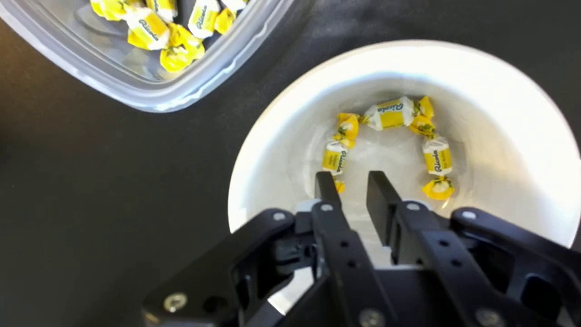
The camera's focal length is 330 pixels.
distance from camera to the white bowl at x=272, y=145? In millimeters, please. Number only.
187
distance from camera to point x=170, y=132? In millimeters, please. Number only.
245
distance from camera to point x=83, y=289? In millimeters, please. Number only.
304
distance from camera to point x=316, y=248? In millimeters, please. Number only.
109
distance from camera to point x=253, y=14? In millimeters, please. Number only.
160
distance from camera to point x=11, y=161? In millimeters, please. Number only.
268
